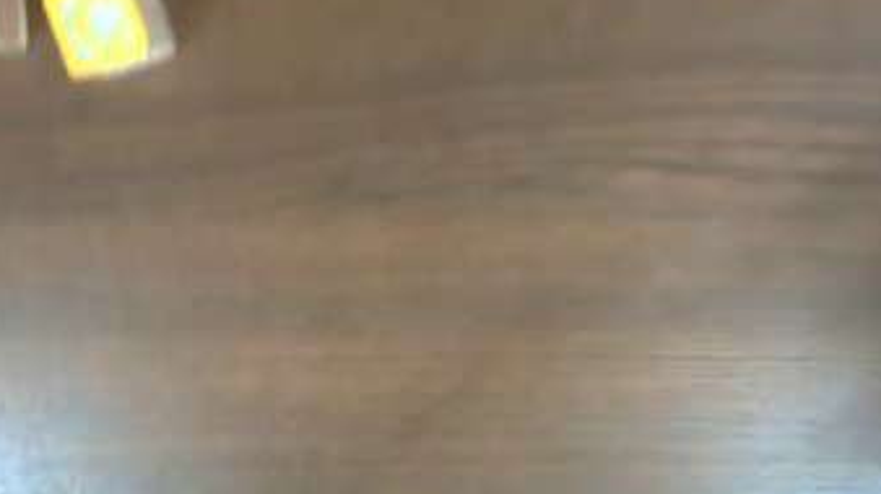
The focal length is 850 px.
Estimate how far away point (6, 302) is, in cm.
34.2
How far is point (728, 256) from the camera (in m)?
0.316
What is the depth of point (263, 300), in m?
0.334
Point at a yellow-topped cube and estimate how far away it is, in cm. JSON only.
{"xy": [102, 3], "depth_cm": 28.2}
